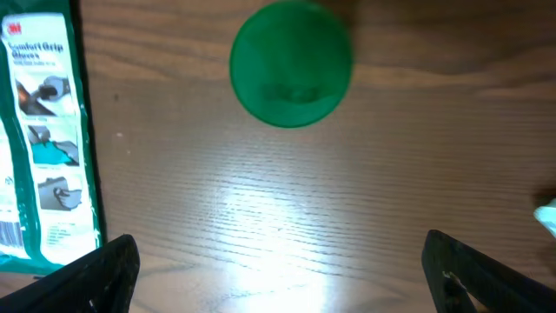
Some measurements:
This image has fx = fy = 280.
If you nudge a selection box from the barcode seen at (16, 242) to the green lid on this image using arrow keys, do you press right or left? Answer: right
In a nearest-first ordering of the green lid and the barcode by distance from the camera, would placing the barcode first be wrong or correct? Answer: wrong
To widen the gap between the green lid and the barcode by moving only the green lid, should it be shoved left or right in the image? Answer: right
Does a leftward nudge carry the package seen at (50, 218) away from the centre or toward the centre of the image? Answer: away from the centre
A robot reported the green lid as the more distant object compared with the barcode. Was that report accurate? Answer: no
